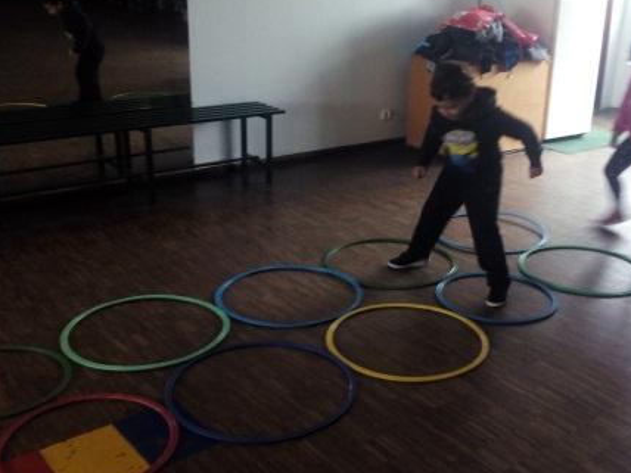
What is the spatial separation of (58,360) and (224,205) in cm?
245

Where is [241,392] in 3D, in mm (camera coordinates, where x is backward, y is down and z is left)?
(-3446, 683, 323)

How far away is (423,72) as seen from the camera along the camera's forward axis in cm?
731

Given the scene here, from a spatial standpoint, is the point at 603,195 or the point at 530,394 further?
the point at 603,195

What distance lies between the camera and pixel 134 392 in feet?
11.4

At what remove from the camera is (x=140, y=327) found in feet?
13.2

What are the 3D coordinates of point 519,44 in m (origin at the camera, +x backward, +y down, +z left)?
(-7.20, -1.80, -1.92)

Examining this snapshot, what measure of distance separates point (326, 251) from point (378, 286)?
0.67m

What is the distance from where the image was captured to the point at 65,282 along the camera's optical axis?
4575 mm

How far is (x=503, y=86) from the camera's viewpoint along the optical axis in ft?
23.6

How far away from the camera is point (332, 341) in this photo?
3845 millimetres

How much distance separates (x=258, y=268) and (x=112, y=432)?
1.72 meters

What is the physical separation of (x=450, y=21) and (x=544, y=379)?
176 inches

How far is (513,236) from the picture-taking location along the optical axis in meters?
5.36

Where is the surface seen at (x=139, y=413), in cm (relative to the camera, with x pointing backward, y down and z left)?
(-331, 74, 73)

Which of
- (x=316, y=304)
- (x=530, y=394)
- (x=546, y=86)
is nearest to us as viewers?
(x=530, y=394)

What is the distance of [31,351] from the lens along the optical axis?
378 cm

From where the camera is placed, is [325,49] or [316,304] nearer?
[316,304]

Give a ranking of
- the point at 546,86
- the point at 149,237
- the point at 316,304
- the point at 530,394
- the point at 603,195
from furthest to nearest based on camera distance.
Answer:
the point at 546,86 > the point at 603,195 > the point at 149,237 > the point at 316,304 > the point at 530,394

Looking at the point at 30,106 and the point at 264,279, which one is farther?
the point at 30,106

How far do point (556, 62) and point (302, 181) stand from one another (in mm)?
2995

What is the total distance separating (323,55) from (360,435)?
15.0ft

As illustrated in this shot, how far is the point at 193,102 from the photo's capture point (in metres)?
6.39
